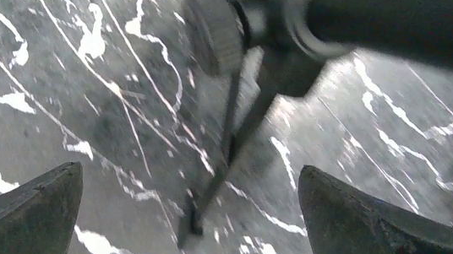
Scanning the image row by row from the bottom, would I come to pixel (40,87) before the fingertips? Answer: no
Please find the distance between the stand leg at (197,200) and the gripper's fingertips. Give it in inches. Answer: 1.2 in
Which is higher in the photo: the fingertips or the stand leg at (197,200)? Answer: the fingertips
